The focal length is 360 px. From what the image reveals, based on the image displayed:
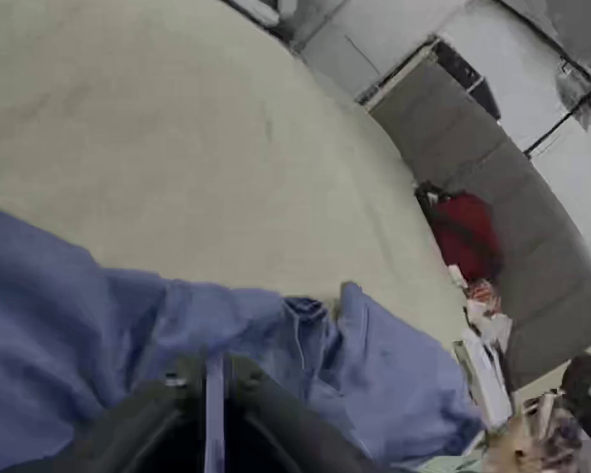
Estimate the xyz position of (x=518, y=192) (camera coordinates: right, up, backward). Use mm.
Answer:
(657, 108, -931)

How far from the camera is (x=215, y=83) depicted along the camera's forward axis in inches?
17.44

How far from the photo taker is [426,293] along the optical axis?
612 mm

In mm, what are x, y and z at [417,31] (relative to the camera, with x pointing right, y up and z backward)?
(1049, 1579, -2495)

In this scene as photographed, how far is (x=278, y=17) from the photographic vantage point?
2.223m

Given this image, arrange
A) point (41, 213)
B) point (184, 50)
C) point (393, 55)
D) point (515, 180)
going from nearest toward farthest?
point (41, 213), point (184, 50), point (515, 180), point (393, 55)

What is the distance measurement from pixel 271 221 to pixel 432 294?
1.395 ft

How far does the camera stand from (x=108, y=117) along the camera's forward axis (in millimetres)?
245

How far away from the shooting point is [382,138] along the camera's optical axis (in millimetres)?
1187

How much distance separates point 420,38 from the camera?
8.107ft

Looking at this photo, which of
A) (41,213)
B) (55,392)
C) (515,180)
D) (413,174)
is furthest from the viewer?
(413,174)

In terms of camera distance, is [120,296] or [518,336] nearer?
[120,296]

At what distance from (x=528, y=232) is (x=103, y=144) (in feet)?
3.415

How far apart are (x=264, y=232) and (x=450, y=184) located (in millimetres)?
932

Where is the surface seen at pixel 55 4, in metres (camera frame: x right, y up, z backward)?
(-0.248, 0.249, -0.267)

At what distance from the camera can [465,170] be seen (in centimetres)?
105.3

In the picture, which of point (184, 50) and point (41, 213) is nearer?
point (41, 213)

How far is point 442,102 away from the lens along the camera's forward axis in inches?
45.52

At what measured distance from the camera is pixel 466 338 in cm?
65.9

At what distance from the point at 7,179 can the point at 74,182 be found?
0.145ft

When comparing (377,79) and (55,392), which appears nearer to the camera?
(55,392)

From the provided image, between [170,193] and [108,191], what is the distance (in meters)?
0.054

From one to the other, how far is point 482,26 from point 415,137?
7348 millimetres
